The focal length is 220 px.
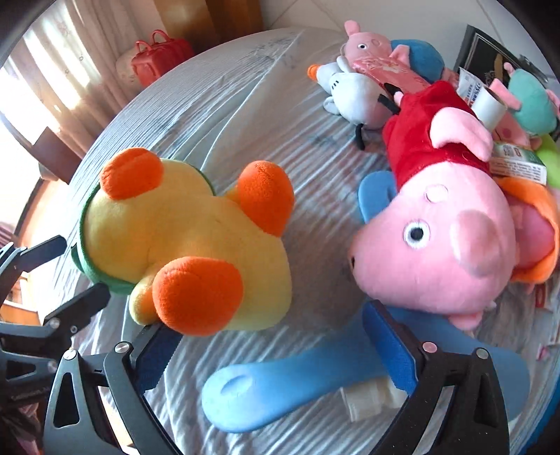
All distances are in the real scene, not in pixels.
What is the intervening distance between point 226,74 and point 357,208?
340 mm

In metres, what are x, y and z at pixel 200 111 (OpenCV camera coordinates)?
(-0.112, -0.188, 0.264)

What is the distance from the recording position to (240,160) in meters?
0.217

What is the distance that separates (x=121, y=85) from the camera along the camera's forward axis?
0.735 metres

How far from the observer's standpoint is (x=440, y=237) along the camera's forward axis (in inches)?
3.56

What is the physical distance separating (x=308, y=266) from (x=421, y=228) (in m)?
0.096

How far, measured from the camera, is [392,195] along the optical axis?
18.3 centimetres

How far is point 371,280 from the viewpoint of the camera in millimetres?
118

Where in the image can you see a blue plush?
(266,392)

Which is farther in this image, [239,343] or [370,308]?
[239,343]

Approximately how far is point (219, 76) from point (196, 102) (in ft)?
0.290

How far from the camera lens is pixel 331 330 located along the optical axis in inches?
5.93

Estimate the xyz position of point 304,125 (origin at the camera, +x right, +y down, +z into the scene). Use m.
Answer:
(0.033, -0.134, 0.228)

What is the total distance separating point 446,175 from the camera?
0.098m

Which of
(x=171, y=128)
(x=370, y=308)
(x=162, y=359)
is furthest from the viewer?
(x=171, y=128)

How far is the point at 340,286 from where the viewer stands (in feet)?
0.540

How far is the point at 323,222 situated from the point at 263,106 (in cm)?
18.3

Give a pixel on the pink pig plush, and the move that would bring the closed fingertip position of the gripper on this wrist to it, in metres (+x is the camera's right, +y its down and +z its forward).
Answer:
(438,245), offset (0.084, -0.033, -0.039)

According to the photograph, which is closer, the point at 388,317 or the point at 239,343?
the point at 388,317
